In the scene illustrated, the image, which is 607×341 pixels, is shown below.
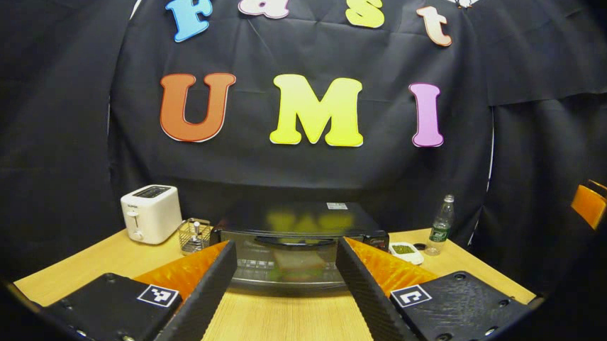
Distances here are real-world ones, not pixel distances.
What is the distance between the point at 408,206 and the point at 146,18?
4.871 ft

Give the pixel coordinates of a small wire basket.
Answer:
(194, 235)

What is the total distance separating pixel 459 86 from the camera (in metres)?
0.81

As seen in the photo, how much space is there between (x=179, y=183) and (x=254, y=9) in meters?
0.87

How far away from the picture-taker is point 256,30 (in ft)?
2.37

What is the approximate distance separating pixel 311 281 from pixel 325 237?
0.463ft

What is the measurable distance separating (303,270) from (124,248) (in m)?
0.49

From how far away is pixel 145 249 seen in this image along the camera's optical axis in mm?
481

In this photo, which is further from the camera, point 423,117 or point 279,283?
point 423,117

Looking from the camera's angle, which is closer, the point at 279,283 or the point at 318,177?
the point at 279,283

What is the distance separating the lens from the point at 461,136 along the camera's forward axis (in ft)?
2.74

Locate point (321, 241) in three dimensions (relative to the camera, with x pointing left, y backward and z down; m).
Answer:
(-0.031, -0.367, 0.137)

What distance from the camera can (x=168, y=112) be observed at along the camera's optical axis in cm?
72.4

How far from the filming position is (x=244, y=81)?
75.7 cm

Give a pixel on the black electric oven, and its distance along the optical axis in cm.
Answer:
[293,222], 43.8 cm

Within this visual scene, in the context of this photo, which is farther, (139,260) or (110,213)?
(110,213)

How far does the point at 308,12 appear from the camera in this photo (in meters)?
0.74

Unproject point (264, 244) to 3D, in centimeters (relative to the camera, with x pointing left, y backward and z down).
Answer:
(6.3, -36.1, 14.4)

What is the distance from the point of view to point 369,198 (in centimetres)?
82.6

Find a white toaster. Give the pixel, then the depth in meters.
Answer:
(150, 213), 0.507 meters
